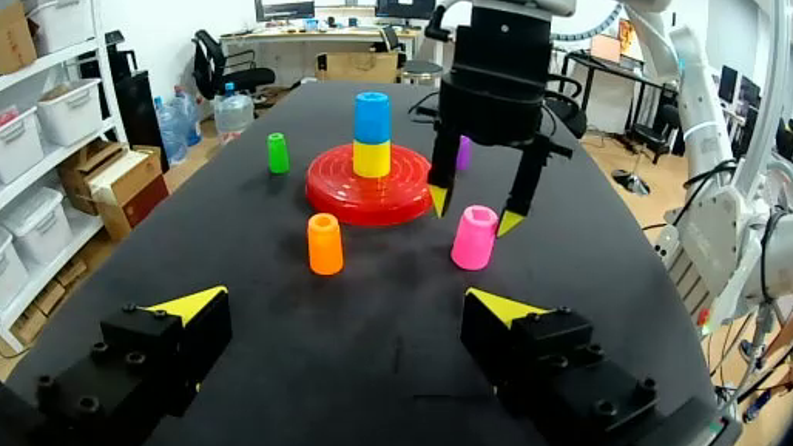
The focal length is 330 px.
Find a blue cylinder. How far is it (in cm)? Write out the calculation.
Position in the image: (374, 114)
Edges: (373, 93), (373, 144)
Size in the image = 144 - 93 = 51 px
Actual size ~ 6.0 cm
Depth = focal length * actual size / size in the image = 330 * 6.0 / 51 = 38.8 cm
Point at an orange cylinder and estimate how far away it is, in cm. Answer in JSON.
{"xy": [323, 227], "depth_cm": 28.4}
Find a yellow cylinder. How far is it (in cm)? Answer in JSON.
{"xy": [371, 158], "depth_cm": 39.8}
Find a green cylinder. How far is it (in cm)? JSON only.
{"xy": [275, 142], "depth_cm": 46.7}
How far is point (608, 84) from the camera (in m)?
2.435
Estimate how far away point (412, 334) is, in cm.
24.1
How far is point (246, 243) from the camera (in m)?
0.342
